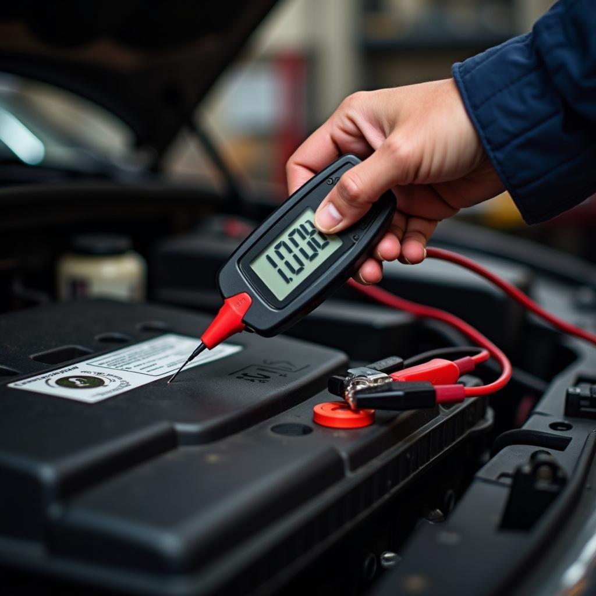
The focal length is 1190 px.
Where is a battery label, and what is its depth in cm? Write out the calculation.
Pixel: (122, 369)
Endpoints: (11, 387), (240, 346)
Size in pixels = sqrt((240 - 11)**2 + (387 - 346)**2) = 233 px
Actual size ~ 13.0 cm
Depth = focal length * actual size / size in pixels = 1190 * 13.0 / 233 = 66.4 cm
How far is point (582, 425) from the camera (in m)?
0.688
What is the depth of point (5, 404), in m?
0.602
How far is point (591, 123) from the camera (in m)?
0.665
